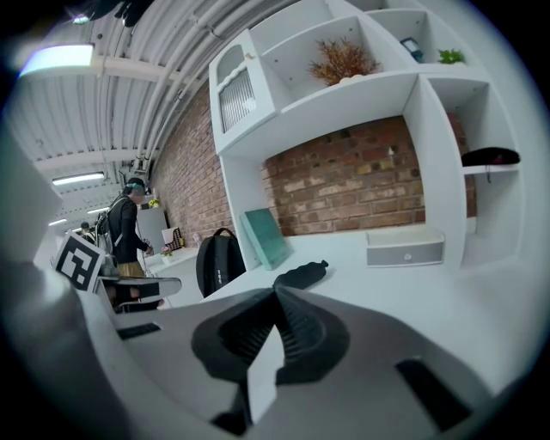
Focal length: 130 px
Depth of point (176,145) from the viewer in mm? Leave out the unit.
1346
Quick one: depth of point (368,182) in mm? Leave out the unit.
476
how far past point (212,200) is point (180,144), depth-wise
(in mm) Leave out the unit.
217
Point (241,244) — depth in mm? Leave out the unit.
513
What's the z-distance of point (363,292) from the camera in mm? Leave out the unit.
257
Give the depth of point (383,247) relative to the camera. (in mm) Leave out the unit.
307
